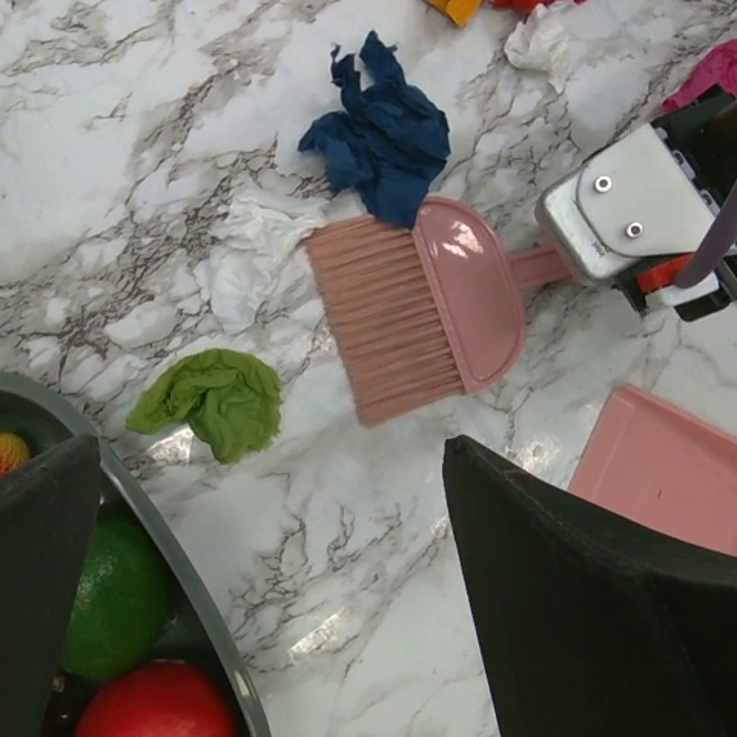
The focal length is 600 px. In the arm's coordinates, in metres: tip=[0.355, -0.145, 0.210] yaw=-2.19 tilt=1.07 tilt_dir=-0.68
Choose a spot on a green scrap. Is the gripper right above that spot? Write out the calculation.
Green scrap: at (223, 390)
Spot straight below the gripper: (252, 473)
Offset right in the image ≈ -0.016 m
Offset up in the image ≈ 0.044 m
Image right, in the arm's axes = (cos(yaw), sin(yaw)) = (cos(-2.19), sin(-2.19)) = (-0.580, -0.814)
Image up, in the arm's axes = (-sin(yaw), cos(yaw)) = (0.814, -0.580)
Move = offset right × image right + offset up × image up = -0.016 × (-0.580, -0.814) + 0.044 × (0.814, -0.580) = (0.045, -0.012) m
Target = tip + move = (0.355, -0.145) + (0.045, -0.012) = (0.400, -0.157) m
Length of the move = √(0.045² + (-0.012)²) = 0.047 m
Lined up (within 0.02 m)? 0.047 ≥ 0.02, so no
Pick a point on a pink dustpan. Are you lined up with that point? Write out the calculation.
Pink dustpan: at (656, 467)
Spot straight below the gripper: (252, 473)
Offset right in the image ≈ 0.242 m
Offset up in the image ≈ 0.003 m
Image right, in the arm's axes = (cos(yaw), sin(yaw)) = (cos(-2.19), sin(-2.19)) = (-0.580, -0.814)
Image up, in the arm's axes = (-sin(yaw), cos(yaw)) = (0.814, -0.580)
Move = offset right × image right + offset up × image up = 0.242 × (-0.580, -0.814) + 0.003 × (0.814, -0.580) = (-0.138, -0.199) m
Target = tip + move = (0.355, -0.145) + (-0.138, -0.199) = (0.217, -0.344) m
Length of the move = √((-0.138)² + (-0.199)²) = 0.242 m
Lined up (within 0.02 m)? 0.242 ≥ 0.02, so no
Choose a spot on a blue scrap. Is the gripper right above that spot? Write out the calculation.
Blue scrap: at (383, 146)
Spot straight below the gripper: (252, 473)
Offset right in the image ≈ 0.073 m
Offset up in the image ≈ 0.188 m
Image right, in the arm's axes = (cos(yaw), sin(yaw)) = (cos(-2.19), sin(-2.19)) = (-0.580, -0.814)
Image up, in the arm's axes = (-sin(yaw), cos(yaw)) = (0.814, -0.580)
Move = offset right × image right + offset up × image up = 0.073 × (-0.580, -0.814) + 0.188 × (0.814, -0.580) = (0.111, -0.168) m
Target = tip + move = (0.355, -0.145) + (0.111, -0.168) = (0.466, -0.313) m
Length of the move = √(0.111² + (-0.168)²) = 0.201 m
Lined up (within 0.02 m)? 0.201 ≥ 0.02, so no
